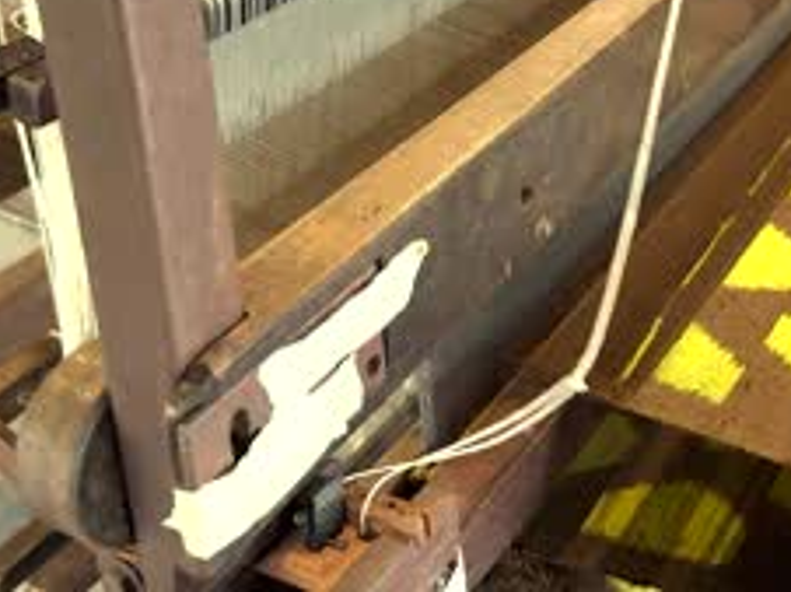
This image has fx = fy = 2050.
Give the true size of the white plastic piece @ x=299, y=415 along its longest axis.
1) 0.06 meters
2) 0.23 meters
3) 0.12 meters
2
